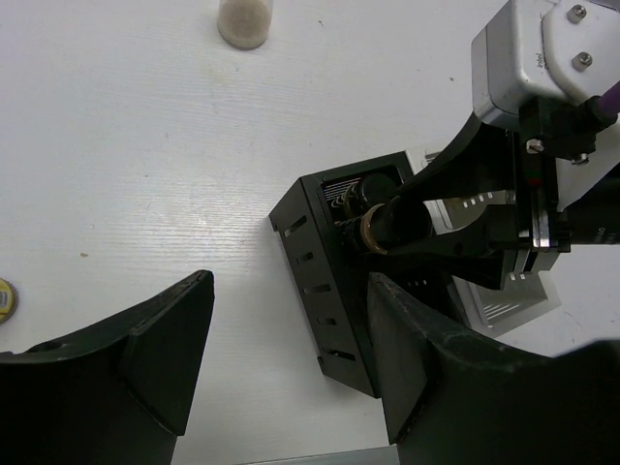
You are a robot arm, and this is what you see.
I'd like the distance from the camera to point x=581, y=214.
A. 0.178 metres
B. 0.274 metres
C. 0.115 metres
A. 0.178 metres
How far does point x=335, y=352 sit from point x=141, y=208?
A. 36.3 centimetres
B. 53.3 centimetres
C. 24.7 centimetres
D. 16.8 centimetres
C. 24.7 centimetres
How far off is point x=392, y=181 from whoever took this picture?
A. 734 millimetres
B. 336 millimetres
B. 336 millimetres
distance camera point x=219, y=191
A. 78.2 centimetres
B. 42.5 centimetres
B. 42.5 centimetres
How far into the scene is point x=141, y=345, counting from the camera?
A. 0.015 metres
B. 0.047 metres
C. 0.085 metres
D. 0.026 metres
C. 0.085 metres
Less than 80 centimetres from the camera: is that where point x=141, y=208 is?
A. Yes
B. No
A. Yes
